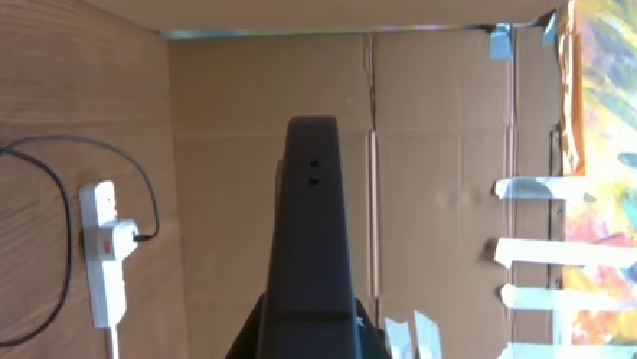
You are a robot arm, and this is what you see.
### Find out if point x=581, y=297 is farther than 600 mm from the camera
yes

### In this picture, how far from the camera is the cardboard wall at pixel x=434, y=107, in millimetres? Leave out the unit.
999

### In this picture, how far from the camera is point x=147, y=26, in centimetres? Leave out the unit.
86.5

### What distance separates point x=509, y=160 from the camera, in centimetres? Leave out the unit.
101.3

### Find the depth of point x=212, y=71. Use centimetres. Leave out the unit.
100.2

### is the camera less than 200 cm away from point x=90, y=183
yes

